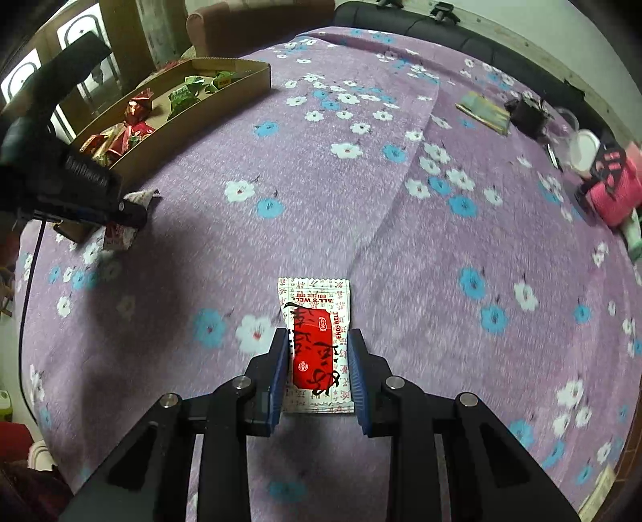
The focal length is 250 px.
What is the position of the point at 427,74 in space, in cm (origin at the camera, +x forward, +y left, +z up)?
(30.1, -19.5, 34.9)

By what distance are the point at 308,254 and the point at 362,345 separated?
0.222 feet

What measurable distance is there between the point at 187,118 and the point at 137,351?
0.22m

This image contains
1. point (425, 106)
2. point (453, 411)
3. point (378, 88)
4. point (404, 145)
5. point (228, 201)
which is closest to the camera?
point (453, 411)

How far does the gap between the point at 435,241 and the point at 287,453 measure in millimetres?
157

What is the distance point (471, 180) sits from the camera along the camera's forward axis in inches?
6.99

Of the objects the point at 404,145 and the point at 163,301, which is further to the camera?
the point at 404,145

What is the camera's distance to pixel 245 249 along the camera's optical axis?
0.495 feet

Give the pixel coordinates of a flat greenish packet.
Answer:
[484,110]

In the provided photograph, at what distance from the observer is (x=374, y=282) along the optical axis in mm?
140

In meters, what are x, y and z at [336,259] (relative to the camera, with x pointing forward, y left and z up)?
(0.147, -0.011, 0.007)

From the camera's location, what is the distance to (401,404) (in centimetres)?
6.6

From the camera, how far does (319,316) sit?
12.1 centimetres

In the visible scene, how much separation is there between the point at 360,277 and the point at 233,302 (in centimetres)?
7.5

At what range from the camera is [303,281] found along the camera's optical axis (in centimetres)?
13.5

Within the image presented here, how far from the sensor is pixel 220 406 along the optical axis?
62mm

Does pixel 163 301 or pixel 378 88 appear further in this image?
pixel 378 88

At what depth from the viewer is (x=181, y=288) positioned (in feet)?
0.46
